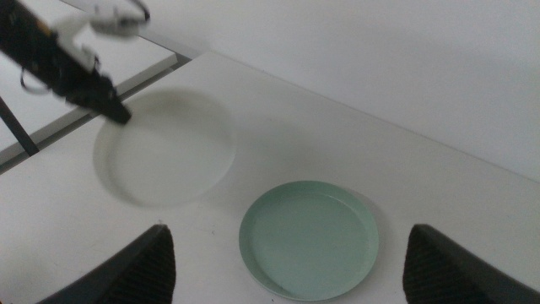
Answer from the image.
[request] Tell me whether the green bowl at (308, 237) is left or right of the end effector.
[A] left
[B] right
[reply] B
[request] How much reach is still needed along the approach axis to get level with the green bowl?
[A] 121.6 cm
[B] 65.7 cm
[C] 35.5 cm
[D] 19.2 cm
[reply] C
